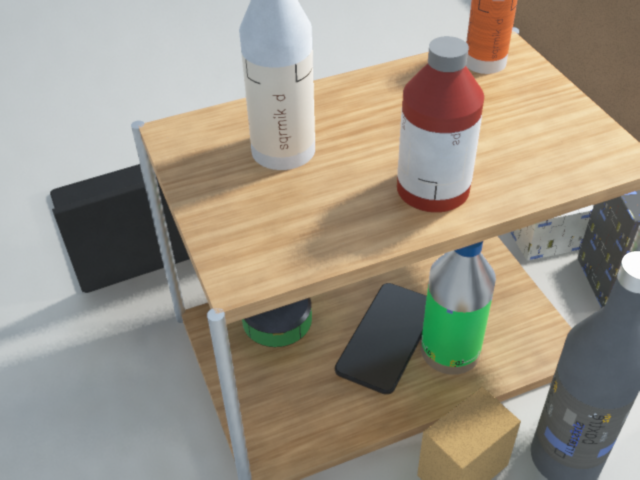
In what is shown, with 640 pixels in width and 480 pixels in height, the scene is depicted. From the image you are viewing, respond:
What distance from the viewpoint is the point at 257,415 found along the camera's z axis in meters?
0.88

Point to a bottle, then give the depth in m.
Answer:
(439, 130), 0.622 m

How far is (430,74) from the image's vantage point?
2.010ft

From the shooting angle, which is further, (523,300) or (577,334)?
(523,300)

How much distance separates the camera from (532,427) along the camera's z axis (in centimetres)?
87.9

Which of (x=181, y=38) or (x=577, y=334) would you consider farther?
(x=181, y=38)

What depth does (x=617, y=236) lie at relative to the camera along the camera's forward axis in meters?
0.93

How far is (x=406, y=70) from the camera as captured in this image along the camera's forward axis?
0.84 m

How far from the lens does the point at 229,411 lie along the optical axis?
695mm

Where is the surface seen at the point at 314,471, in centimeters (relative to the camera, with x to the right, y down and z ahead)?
(-0.6, 24.5, 84.1)

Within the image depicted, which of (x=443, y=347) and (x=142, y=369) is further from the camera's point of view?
(x=142, y=369)

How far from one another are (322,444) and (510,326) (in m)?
0.28

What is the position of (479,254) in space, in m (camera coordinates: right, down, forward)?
(0.163, 0.015, 0.813)

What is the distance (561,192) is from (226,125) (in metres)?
0.32

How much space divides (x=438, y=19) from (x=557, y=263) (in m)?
0.63

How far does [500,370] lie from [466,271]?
6.62 inches

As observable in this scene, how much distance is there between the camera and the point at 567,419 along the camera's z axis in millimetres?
755

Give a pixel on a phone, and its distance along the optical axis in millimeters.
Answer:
(384,339), 938 millimeters

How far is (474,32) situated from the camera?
0.81 meters
